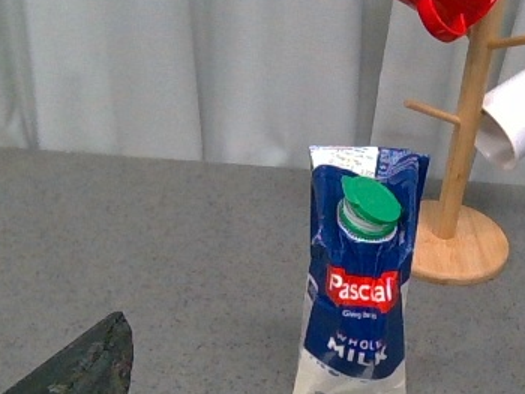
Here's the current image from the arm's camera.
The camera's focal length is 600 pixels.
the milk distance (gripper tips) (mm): 199
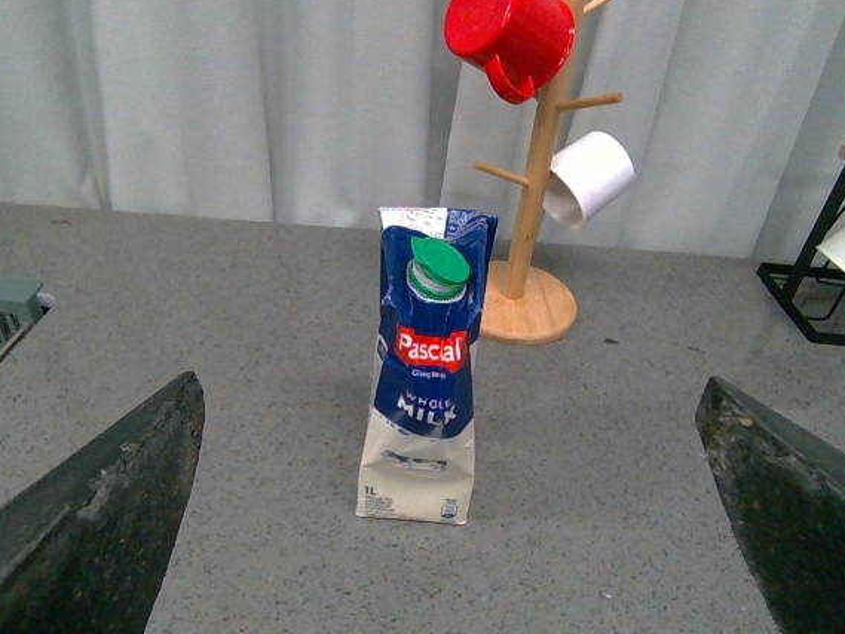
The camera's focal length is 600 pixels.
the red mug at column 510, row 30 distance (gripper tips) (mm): 361
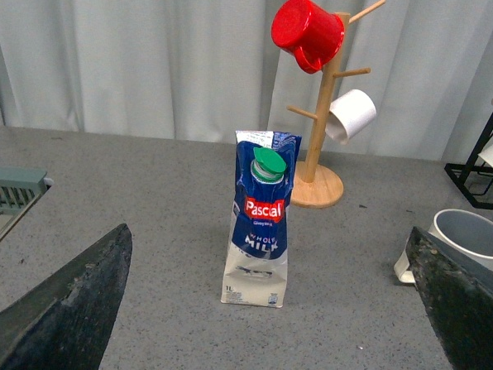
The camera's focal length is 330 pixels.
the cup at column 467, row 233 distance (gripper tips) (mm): 430
